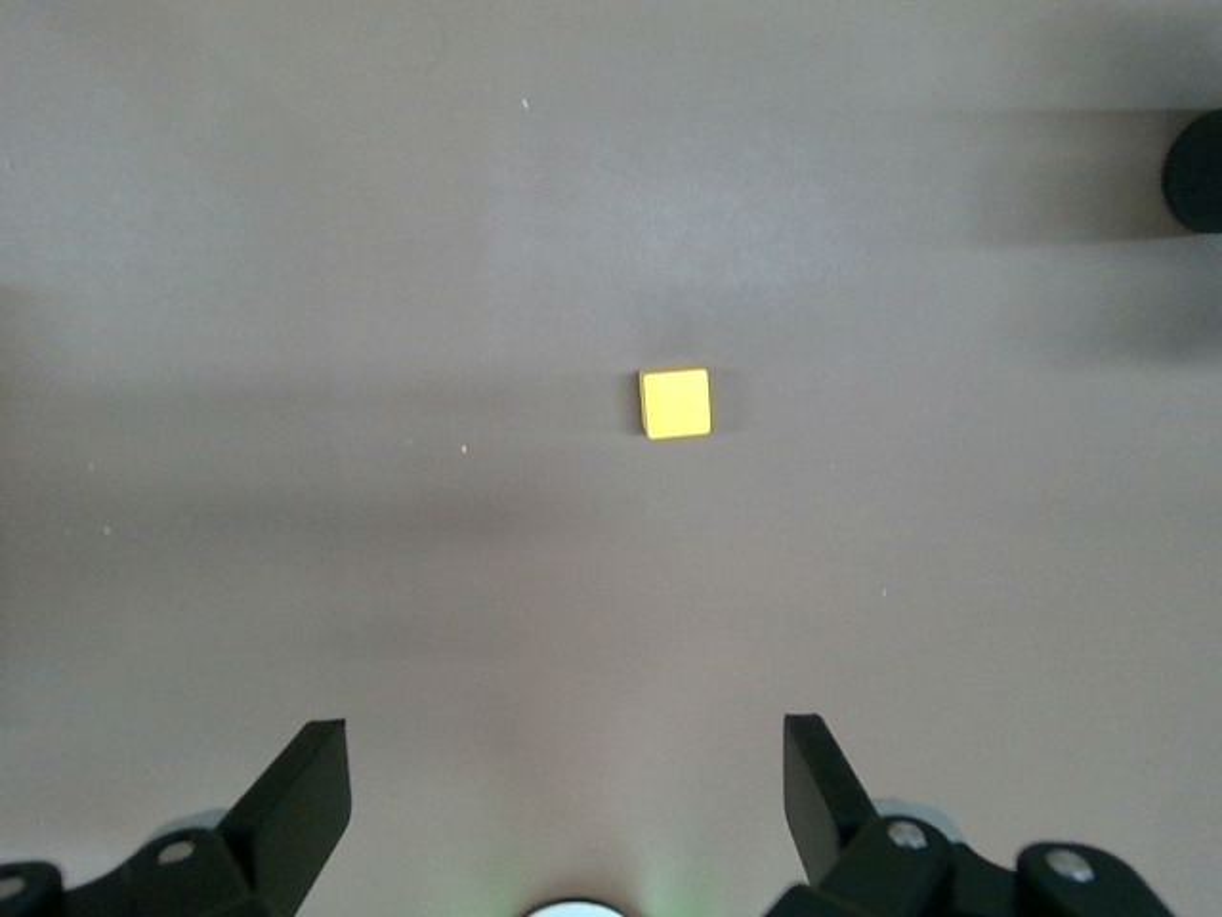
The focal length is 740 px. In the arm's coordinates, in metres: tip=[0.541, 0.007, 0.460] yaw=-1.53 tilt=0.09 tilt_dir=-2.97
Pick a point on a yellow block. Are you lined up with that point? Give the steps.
Yellow block: at (676, 409)
Spot straight below the gripper: (590, 419)
Offset right in the picture ≈ 0.068 m
Offset up in the picture ≈ 0.013 m
Picture right, in the arm's axes = (cos(yaw), sin(yaw)) = (cos(-1.53), sin(-1.53)) = (0.041, -0.999)
Picture up, in the arm's axes = (-sin(yaw), cos(yaw)) = (0.999, 0.041)
Move = offset right * picture right + offset up * picture up = 0.068 * (0.041, -0.999) + 0.013 * (0.999, 0.041) = (0.016, -0.067) m
Goal = tip + move = (0.541, 0.007) + (0.016, -0.067) = (0.557, -0.060) m
Length of the move = sqrt(0.016^2 + (-0.067)^2) = 0.069 m
Lined up (within 0.02 m)? 0.069 >= 0.02, so no
